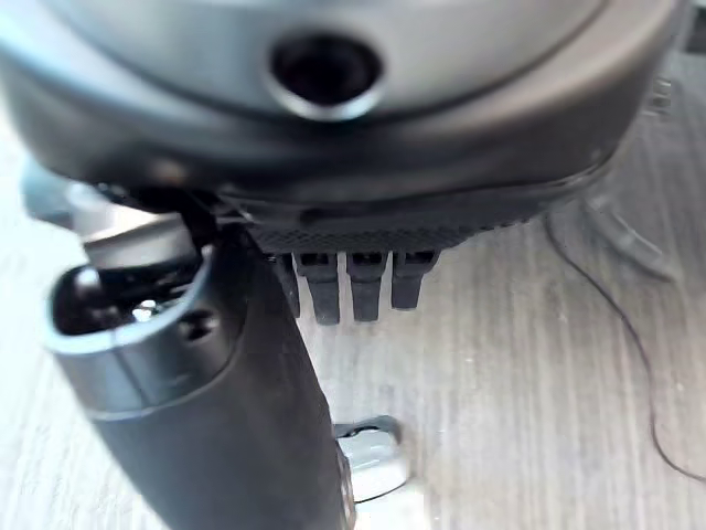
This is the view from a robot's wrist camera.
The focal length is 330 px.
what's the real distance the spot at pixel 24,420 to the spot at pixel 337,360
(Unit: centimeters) 51.0
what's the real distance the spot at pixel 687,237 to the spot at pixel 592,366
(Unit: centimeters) 31.8
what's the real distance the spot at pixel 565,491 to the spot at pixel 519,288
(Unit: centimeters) 32.0
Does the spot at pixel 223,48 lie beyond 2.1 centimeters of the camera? yes
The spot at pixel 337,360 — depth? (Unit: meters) 0.561
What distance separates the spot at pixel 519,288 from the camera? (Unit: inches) 23.5
